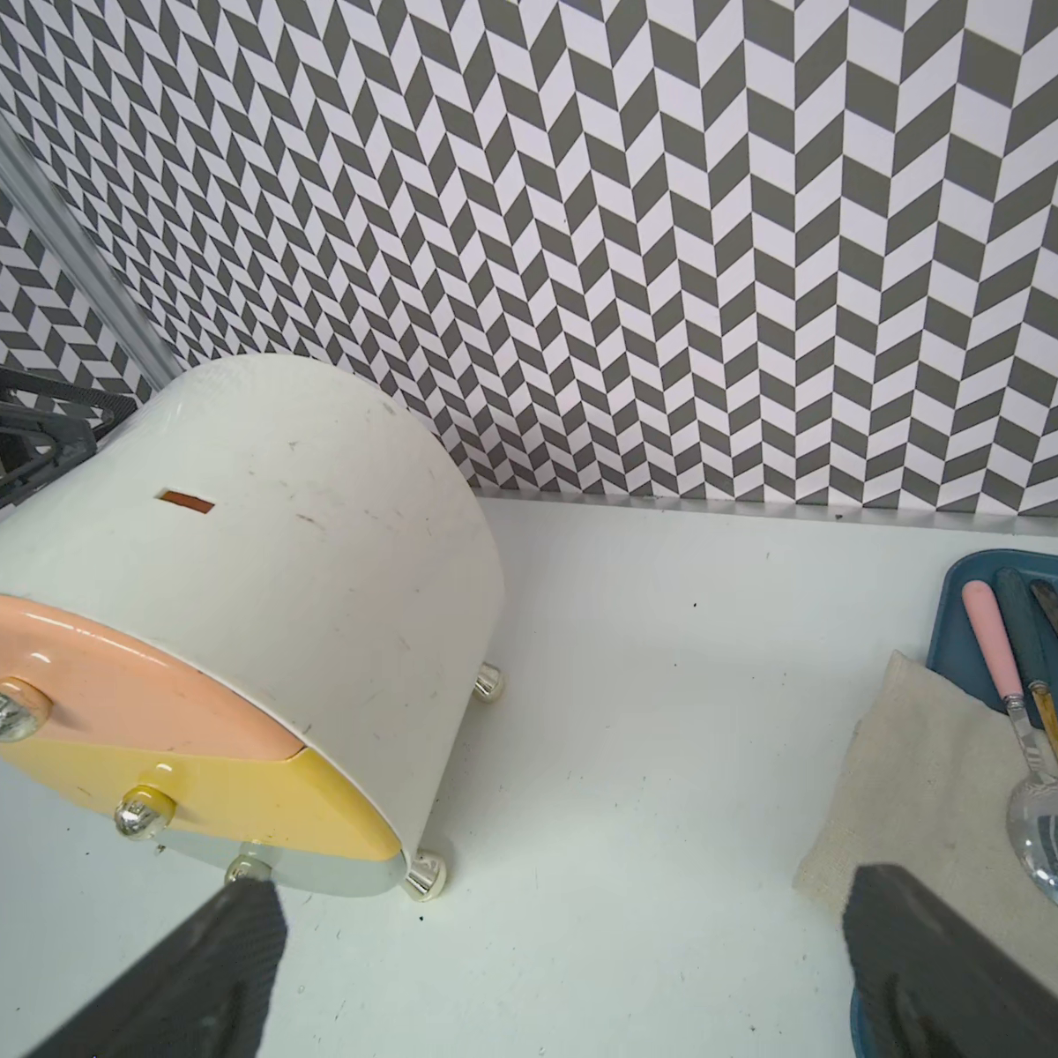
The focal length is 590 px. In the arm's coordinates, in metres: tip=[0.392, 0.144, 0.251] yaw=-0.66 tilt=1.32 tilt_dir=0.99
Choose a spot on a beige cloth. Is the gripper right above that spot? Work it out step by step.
Beige cloth: at (920, 778)
Spot straight below the gripper: below the image
Gap right in the image ≈ 0.141 m
Gap up in the image ≈ 0.113 m
Image right, in the arm's axes = (cos(yaw), sin(yaw)) = (cos(-0.66), sin(-0.66)) = (0.790, -0.613)
Image up, in the arm's axes = (-sin(yaw), cos(yaw)) = (0.613, 0.790)
Move = gap right · image right + gap up · image up = 0.141 · (0.790, -0.613) + 0.113 · (0.613, 0.790) = (0.181, 0.003) m
Target = tip + move = (0.392, 0.144) + (0.181, 0.003) = (0.573, 0.147) m
Length of the move = √(0.181² + 0.003²) = 0.181 m
Lined up (within 0.02 m)? 0.181 ≥ 0.02, so no
